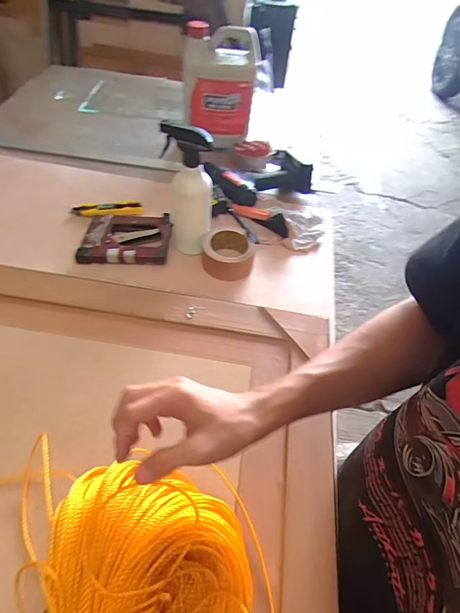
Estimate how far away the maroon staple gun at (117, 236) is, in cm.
75.7
